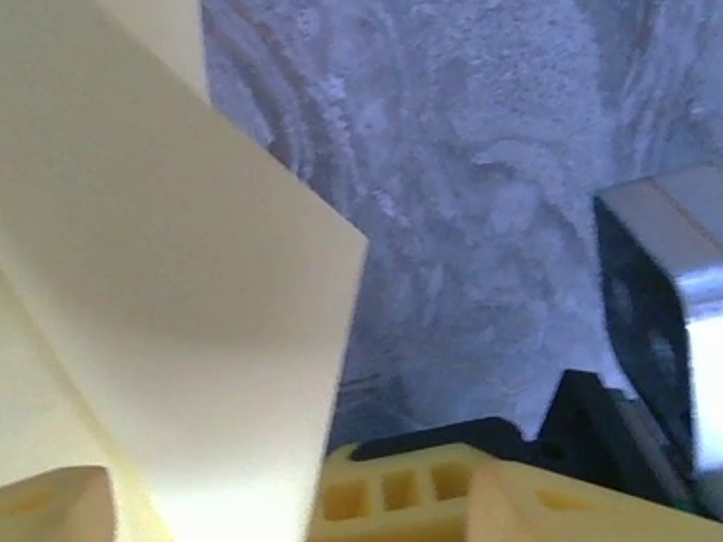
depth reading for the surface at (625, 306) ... 15 centimetres
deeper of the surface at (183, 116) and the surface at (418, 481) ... The surface at (418, 481)
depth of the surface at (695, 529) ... 8 centimetres
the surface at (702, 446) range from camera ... 13 centimetres
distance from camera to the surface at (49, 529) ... 7 centimetres
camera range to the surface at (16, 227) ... 11 centimetres
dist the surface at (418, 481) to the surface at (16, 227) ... 10 centimetres
